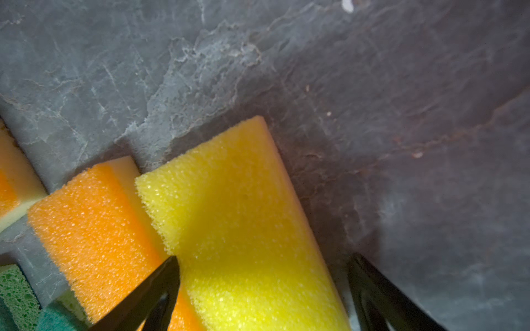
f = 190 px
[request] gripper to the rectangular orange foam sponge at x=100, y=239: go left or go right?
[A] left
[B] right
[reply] A
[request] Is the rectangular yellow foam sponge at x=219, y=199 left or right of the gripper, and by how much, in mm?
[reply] 17 mm to the left
